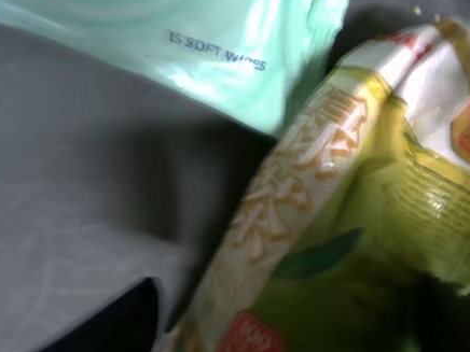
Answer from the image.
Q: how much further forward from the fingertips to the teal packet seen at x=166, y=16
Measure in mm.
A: 25 mm along the approach axis.
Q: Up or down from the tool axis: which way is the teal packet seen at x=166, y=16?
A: The gripper should go up.
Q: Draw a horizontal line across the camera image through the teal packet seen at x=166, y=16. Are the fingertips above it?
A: No.
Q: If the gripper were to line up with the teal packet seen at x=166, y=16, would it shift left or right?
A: Left for the teal packet seen at x=166, y=16.
